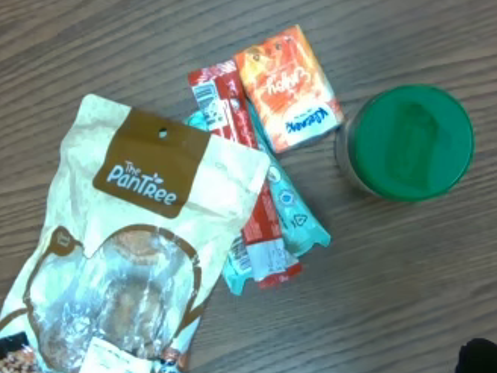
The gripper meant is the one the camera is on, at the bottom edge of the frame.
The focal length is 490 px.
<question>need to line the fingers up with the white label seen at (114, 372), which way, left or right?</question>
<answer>left</answer>
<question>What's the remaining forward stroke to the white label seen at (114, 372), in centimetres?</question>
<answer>19.0 cm</answer>
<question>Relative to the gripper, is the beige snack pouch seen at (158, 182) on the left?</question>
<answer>yes</answer>
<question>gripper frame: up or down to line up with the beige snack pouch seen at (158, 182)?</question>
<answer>down</answer>
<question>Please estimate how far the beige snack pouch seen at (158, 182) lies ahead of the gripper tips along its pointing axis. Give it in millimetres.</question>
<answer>239 mm</answer>
